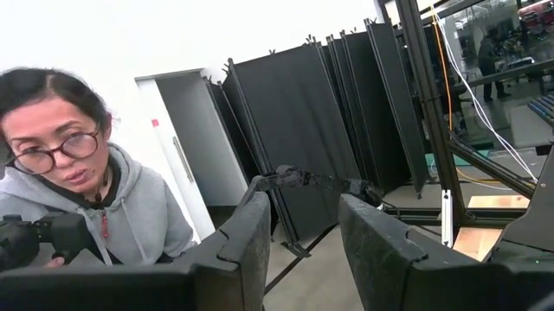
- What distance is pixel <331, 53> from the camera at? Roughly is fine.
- About 2.9 m.
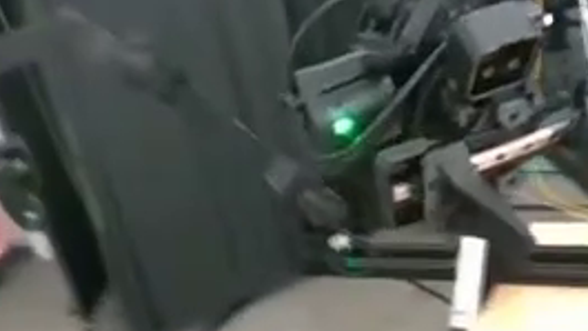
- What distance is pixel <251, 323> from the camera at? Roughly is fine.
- About 2.8 m.
